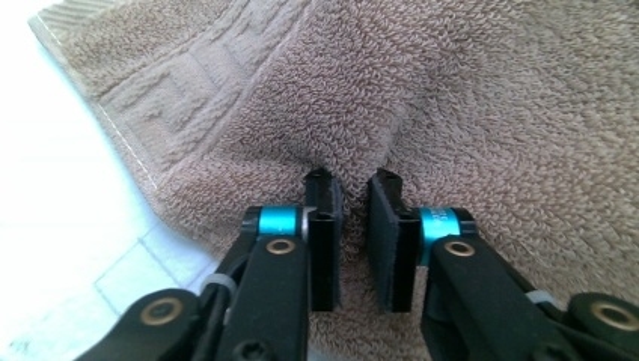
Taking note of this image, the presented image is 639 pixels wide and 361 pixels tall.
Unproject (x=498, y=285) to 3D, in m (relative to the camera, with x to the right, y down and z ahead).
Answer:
(0.033, 0.019, 0.060)

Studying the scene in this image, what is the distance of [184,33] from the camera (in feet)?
0.426

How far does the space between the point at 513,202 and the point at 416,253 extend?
1.54 inches

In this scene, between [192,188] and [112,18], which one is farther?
[112,18]

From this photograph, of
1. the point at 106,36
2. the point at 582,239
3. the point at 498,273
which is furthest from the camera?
the point at 106,36

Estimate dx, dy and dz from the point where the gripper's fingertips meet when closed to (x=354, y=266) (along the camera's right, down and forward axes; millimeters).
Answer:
(0, 17, -20)

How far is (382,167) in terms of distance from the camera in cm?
10.3

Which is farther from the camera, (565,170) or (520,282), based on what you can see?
(565,170)

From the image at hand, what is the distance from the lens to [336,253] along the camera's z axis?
7.9cm

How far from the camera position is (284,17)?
12.9cm

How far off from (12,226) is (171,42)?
0.087m

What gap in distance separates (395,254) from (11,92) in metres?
0.162

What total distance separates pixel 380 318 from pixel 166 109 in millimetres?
97

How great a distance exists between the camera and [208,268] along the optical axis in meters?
0.100

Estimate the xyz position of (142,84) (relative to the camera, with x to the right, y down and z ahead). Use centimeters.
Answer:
(-6.4, -3.5, 11.7)

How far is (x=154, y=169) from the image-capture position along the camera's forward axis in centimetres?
10.8

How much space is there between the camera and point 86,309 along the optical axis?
0.107 m

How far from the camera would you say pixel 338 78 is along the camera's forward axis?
0.343 feet

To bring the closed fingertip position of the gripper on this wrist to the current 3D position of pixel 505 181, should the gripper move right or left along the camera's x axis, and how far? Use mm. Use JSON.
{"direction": "right", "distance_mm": 46}

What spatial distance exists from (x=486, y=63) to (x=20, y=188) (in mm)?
173

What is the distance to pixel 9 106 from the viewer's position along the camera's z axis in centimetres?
13.0

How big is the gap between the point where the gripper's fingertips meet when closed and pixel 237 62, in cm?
6.6

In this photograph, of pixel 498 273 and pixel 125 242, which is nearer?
pixel 498 273

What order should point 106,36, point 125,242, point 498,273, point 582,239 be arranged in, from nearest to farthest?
point 498,273
point 582,239
point 125,242
point 106,36

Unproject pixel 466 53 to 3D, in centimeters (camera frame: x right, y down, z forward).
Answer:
(5.1, -4.4, 11.3)

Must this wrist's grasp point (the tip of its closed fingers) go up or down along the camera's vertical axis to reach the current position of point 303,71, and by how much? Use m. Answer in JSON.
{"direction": "up", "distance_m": 0.044}

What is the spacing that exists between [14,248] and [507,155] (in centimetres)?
16.7
